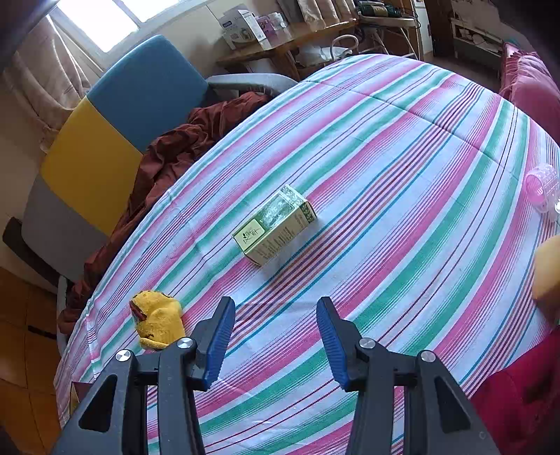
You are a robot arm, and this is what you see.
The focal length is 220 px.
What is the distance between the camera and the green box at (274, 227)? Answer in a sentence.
It's roughly 179 mm from the lens.

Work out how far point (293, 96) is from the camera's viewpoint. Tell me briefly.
314 mm, roughly.

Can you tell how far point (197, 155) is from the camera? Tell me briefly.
458 mm, roughly.

